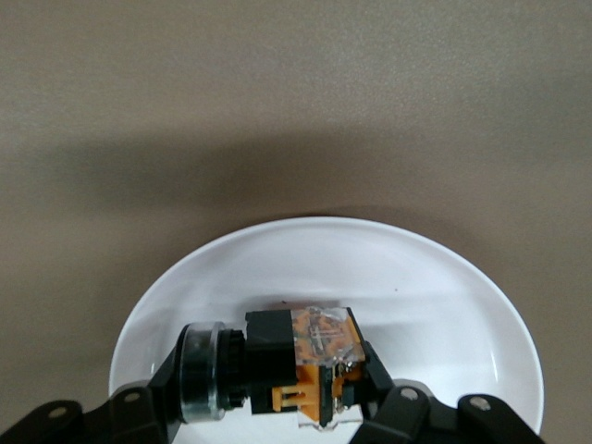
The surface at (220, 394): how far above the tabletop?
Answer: Around 46 mm.
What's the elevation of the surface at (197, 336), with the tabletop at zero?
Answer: Around 35 mm.
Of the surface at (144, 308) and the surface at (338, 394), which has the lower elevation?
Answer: The surface at (144, 308).
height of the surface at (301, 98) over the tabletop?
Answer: Around 0 mm.
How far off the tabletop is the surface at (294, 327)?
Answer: Around 27 mm.
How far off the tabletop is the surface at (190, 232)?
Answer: Around 0 mm.
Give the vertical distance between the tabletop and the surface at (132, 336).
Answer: Around 17 mm.
